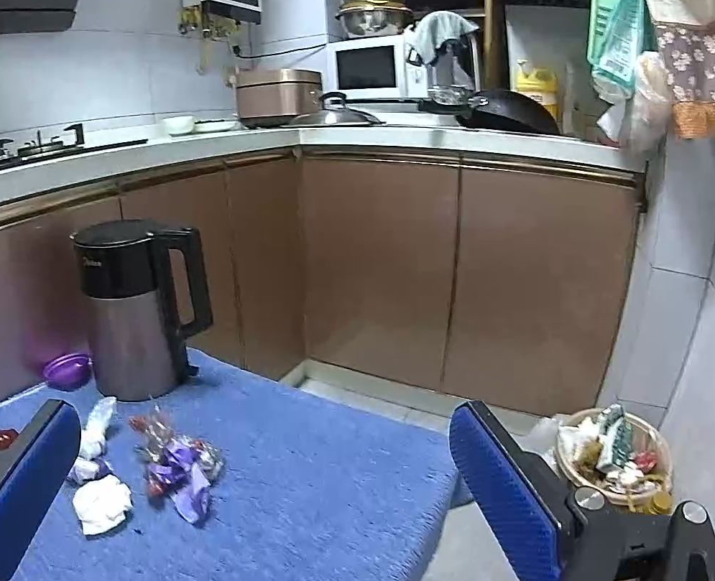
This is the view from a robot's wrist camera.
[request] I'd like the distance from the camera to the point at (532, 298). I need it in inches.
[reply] 40.7
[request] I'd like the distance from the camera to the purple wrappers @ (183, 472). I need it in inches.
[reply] 15.8
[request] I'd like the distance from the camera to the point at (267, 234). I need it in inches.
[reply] 43.3
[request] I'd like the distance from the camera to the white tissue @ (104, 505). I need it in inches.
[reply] 13.7
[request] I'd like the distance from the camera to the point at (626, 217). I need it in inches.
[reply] 34.3
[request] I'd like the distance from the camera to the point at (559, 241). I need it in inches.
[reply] 37.8
